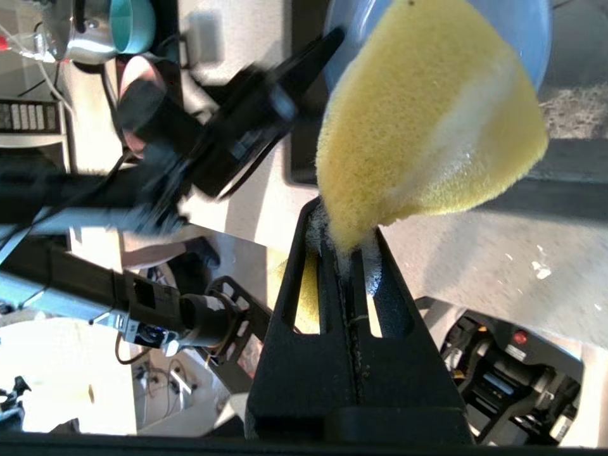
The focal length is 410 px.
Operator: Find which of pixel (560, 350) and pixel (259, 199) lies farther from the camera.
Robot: pixel (560, 350)
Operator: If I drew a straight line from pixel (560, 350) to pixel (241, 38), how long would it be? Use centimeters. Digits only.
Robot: 94.9
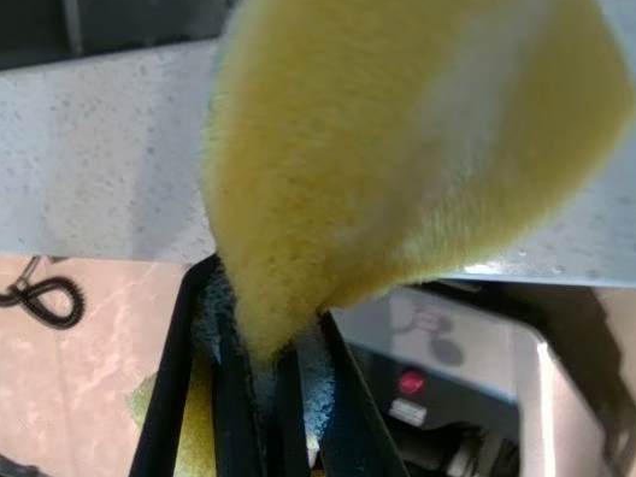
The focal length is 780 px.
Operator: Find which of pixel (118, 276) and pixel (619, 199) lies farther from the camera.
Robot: pixel (118, 276)
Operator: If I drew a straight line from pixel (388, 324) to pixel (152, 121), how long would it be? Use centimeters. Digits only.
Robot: 71.3
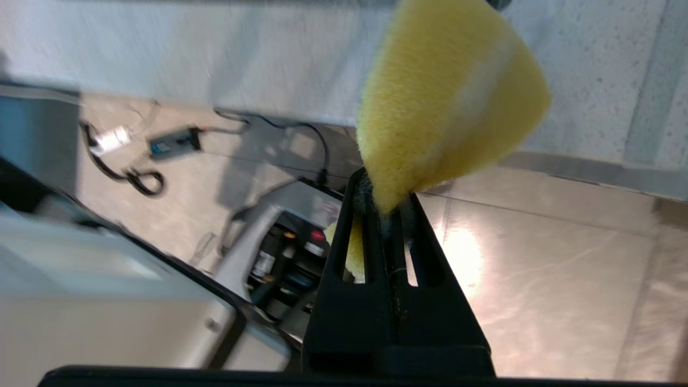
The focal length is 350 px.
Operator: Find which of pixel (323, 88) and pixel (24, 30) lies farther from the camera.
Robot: pixel (24, 30)
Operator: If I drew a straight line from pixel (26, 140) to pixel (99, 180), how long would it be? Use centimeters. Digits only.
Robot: 49.6
